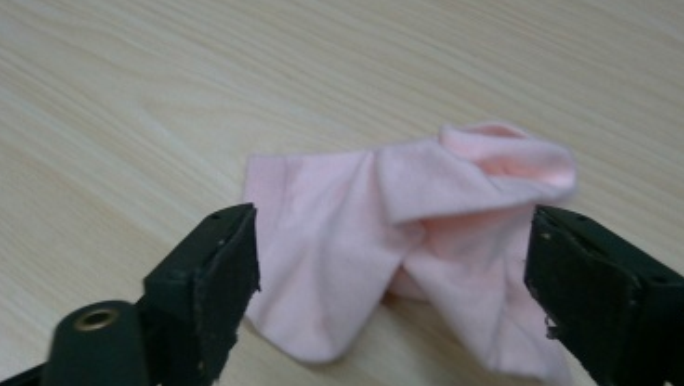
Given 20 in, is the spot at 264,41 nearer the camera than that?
Yes
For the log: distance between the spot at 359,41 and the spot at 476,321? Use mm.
It's about 180 mm.
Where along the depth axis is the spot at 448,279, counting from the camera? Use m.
Roughly 0.156 m from the viewpoint.
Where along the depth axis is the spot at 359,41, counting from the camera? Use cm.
The spot at 359,41 sits about 25.1 cm away.
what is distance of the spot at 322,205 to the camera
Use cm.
The camera is 19.2 cm from the spot at 322,205.
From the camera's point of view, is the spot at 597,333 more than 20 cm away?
No
